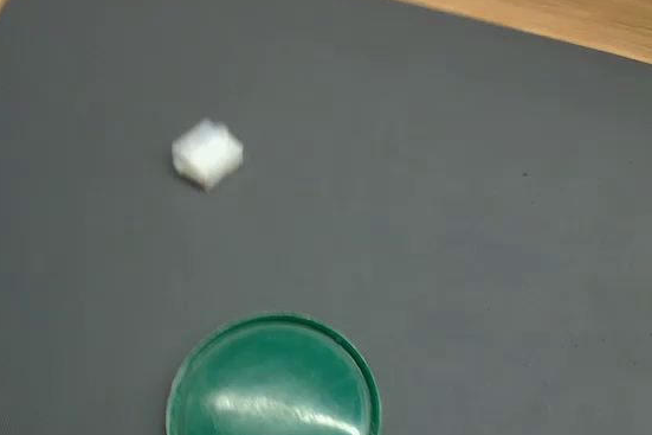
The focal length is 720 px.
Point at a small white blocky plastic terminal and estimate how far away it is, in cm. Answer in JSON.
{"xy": [207, 153], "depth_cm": 34.7}
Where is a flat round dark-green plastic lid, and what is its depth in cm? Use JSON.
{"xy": [273, 417], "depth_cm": 30.1}
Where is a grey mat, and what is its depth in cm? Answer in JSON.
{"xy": [529, 296], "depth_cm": 34.6}
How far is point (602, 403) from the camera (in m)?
0.328
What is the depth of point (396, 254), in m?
0.347
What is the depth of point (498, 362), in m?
0.329
